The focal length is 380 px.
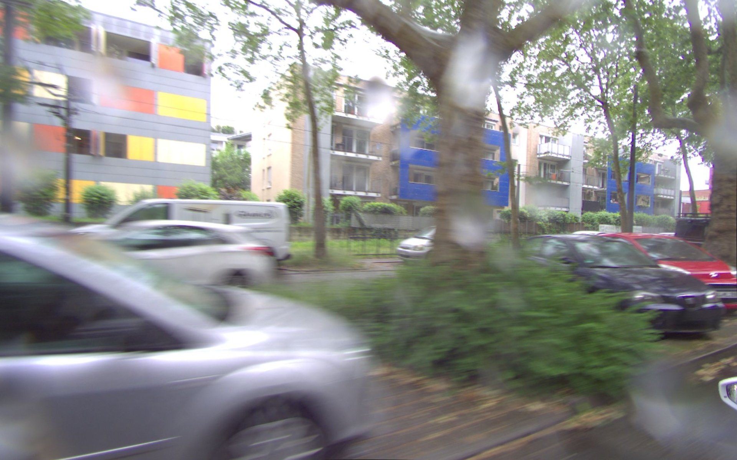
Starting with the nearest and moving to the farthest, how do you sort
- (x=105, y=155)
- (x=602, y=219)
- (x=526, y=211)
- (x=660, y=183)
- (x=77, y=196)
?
(x=77, y=196) → (x=105, y=155) → (x=526, y=211) → (x=602, y=219) → (x=660, y=183)

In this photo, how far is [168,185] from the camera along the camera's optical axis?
23548 millimetres

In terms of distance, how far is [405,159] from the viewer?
3087 centimetres

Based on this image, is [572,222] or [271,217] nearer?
[271,217]

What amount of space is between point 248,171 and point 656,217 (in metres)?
48.9

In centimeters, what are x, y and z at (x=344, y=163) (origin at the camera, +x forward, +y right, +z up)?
(2982, -216, 526)

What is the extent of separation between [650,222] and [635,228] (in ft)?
14.1

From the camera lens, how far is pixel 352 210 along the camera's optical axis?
25.2 metres

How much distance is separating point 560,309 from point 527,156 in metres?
41.3

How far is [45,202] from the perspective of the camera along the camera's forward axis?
18.1 metres

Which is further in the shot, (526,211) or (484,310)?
(526,211)

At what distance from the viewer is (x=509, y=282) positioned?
437 cm

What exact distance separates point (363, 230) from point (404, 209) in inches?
343

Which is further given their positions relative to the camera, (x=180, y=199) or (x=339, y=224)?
(x=339, y=224)

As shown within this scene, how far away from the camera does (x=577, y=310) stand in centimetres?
397

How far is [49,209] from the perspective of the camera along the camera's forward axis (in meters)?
18.5

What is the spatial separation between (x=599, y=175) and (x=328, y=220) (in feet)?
142

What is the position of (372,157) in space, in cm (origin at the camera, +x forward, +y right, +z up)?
(3106, 5, 596)

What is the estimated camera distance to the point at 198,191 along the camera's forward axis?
70.9 feet

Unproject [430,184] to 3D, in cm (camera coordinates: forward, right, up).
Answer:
(3451, 544, 421)

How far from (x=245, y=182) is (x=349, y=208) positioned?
19.7m

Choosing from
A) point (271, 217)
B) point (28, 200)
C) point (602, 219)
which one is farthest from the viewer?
point (602, 219)

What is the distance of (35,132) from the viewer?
66.7 feet
